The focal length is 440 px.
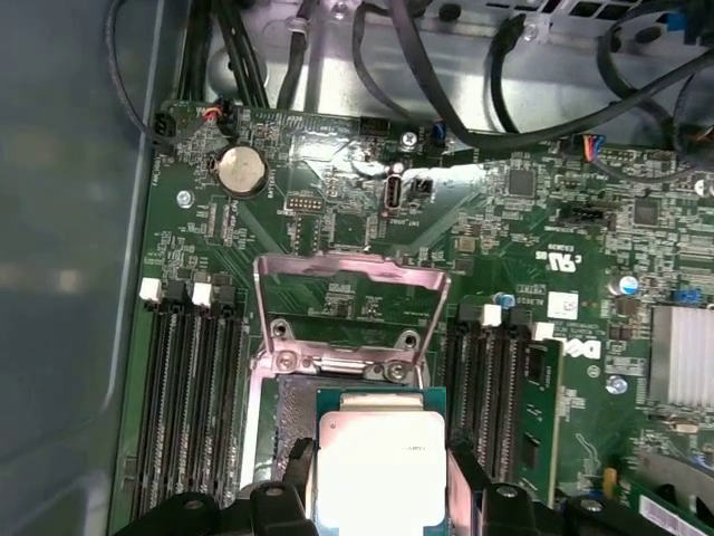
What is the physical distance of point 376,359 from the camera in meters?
0.19

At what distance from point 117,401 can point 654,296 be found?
0.781ft

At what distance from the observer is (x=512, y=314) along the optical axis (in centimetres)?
17.7

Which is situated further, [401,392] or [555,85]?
[555,85]

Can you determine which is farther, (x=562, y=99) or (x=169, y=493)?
(x=562, y=99)

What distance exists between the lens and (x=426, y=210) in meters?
0.20

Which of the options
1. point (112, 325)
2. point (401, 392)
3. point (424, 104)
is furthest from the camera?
point (424, 104)

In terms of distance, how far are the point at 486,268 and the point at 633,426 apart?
0.311 ft

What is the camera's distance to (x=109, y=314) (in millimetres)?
174

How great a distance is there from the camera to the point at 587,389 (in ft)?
0.63

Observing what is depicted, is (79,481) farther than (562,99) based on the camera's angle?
No

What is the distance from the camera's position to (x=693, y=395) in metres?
0.18

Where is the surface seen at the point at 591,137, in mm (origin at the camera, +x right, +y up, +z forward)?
(97, 56, 181)

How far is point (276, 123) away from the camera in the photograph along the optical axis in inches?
7.71

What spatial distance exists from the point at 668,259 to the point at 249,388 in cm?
19.5

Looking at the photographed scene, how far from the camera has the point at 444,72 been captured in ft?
0.70

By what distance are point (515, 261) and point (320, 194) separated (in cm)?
9.1

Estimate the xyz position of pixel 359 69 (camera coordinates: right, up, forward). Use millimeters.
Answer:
(1, 67, 145)

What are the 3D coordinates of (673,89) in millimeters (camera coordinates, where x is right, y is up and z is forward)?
(146, 85, 201)

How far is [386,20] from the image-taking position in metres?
0.21

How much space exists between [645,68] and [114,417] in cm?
29.5

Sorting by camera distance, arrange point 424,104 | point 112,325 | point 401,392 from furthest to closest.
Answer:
point 424,104
point 112,325
point 401,392

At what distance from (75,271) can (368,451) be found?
0.12 metres
